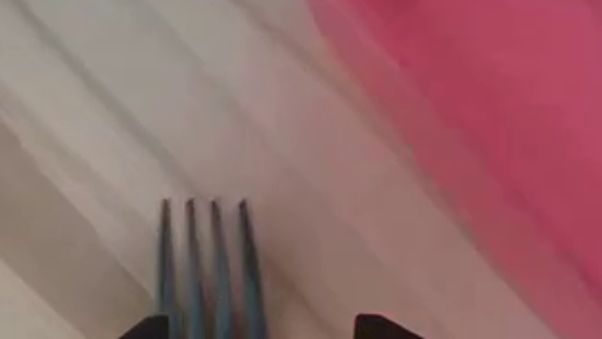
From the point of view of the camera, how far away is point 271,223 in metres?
0.144

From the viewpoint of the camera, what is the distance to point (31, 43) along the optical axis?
0.148 meters

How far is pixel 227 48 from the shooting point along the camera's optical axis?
0.482ft

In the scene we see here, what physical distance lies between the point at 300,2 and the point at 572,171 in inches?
2.76

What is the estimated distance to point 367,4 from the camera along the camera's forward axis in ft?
0.481

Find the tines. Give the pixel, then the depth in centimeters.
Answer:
(213, 274), 14.2 centimeters

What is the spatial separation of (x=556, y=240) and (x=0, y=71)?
0.443 ft

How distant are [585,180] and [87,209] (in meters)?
0.112

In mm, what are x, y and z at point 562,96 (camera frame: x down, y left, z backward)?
(-15, -55, -144)

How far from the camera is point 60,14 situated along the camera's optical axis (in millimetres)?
148

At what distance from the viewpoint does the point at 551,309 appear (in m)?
0.141

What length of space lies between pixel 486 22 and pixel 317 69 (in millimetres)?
37

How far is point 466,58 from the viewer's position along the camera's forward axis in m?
0.145

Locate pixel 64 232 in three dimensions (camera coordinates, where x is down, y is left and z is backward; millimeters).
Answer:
(15, 58, -144)

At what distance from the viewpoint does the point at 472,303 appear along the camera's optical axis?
141 mm
